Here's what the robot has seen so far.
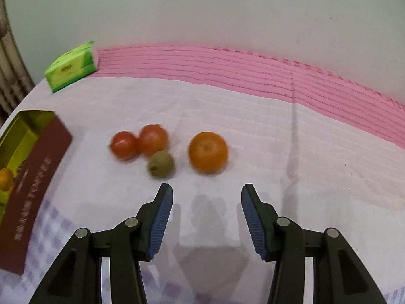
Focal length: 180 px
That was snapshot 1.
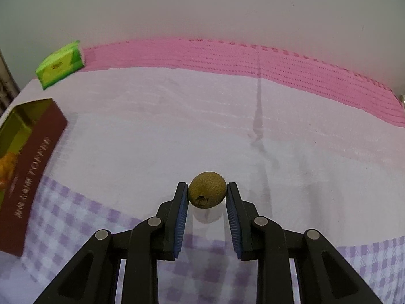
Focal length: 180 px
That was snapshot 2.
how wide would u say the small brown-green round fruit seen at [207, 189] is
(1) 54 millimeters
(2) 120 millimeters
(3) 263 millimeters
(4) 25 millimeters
(4) 25 millimeters
